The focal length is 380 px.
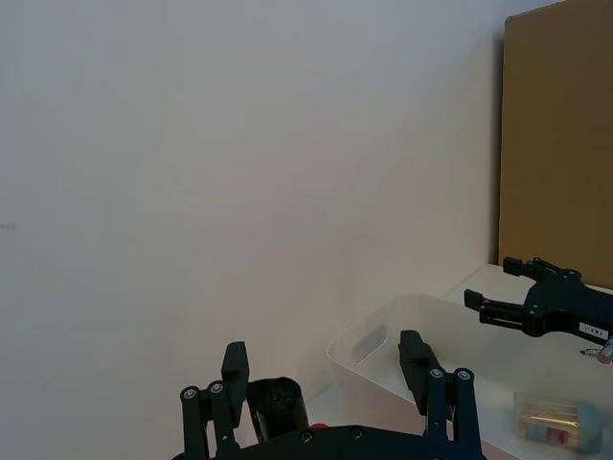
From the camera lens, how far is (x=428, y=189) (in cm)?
68.6

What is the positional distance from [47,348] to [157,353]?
0.100 meters

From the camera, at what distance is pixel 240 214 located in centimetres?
43.6

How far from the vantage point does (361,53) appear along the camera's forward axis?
1.716 ft

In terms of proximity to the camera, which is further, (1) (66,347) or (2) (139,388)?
(2) (139,388)

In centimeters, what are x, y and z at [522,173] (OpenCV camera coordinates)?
(45.8, -10.8, 80.1)

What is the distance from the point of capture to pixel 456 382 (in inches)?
6.04

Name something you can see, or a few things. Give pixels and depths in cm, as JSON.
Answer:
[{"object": "white box", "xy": [383, 323], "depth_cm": 56.1}]

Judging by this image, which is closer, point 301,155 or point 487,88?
point 301,155

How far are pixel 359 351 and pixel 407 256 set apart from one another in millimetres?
214

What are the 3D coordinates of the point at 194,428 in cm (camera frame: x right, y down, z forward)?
(-4.4, 8.0, 14.6)

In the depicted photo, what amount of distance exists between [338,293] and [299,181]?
0.613ft

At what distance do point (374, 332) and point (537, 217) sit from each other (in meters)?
0.495

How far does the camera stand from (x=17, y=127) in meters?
0.295

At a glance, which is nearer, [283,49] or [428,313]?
[283,49]

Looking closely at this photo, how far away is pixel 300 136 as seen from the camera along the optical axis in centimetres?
47.6

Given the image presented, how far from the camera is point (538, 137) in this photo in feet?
2.485

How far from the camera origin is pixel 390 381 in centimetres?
56.4
